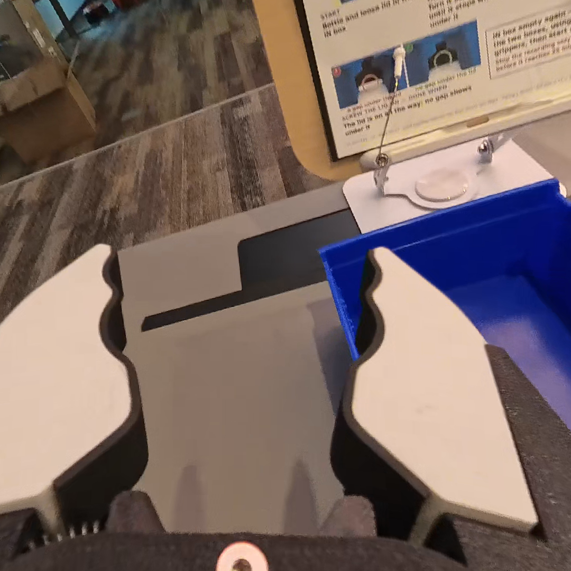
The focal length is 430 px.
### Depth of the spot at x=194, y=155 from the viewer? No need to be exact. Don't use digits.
Ninety-three inches

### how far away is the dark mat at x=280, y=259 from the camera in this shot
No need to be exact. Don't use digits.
Twenty-two inches

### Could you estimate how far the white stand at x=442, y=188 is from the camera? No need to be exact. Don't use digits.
Twenty-two inches

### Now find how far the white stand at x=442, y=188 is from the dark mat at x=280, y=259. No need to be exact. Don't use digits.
Nine inches

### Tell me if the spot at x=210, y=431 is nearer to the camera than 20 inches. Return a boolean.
True

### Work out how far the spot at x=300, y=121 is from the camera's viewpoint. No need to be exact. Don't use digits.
Sixteen inches

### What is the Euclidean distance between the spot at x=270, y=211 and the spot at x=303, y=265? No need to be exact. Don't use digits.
Five inches

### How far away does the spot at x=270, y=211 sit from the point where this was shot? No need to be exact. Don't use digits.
Twenty-five inches

